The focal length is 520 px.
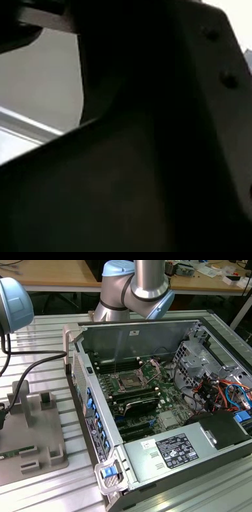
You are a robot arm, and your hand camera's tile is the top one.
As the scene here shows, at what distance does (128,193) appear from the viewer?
7.3 centimetres

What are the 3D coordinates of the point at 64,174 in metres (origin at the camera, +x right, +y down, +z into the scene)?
(-0.008, 0.006, 0.071)

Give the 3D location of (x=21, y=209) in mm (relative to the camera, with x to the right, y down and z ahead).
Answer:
(-12, 10, 65)

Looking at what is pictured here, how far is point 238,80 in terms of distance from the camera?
84 millimetres

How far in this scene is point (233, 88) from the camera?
0.083 metres

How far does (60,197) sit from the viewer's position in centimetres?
6.8

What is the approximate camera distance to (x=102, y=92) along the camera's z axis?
106mm

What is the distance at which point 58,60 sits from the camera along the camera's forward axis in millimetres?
190

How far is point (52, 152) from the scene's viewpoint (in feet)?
0.241

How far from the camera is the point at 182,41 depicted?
0.085 meters

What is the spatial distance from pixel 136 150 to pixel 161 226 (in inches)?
0.50

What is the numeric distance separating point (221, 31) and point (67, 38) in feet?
0.323

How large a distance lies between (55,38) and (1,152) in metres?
0.074

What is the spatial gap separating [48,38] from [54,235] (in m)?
0.127

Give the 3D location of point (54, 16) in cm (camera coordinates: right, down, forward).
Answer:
(-1.6, -2.5, 11.8)

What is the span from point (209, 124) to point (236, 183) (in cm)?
1.0

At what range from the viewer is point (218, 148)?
7.1 cm

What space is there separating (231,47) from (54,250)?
4.7cm
